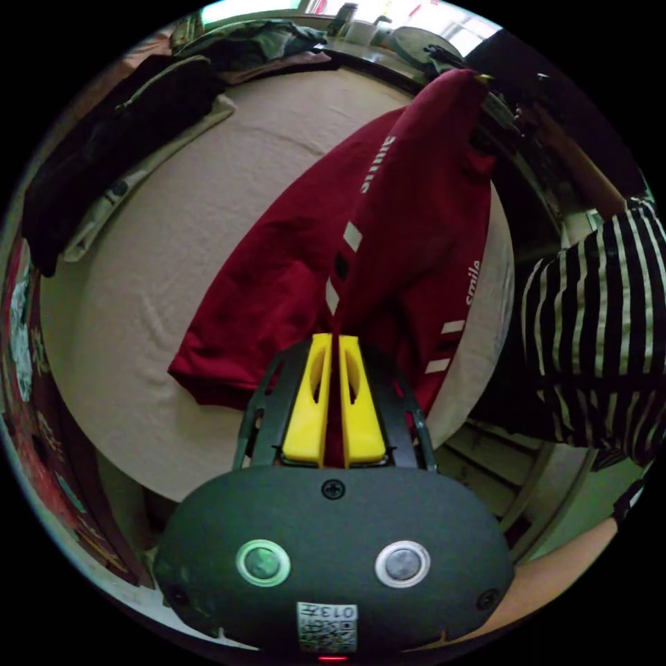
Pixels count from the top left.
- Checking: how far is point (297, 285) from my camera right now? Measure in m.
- 0.215 metres
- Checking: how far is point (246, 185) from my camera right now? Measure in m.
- 0.201 metres
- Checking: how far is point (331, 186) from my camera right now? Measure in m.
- 0.219 metres
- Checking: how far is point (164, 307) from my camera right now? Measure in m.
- 0.180 metres
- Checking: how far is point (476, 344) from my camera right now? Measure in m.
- 0.300 metres
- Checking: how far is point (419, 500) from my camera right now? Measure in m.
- 0.041 metres
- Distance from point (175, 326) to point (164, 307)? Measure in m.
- 0.029 metres
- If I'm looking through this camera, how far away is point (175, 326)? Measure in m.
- 0.185 metres
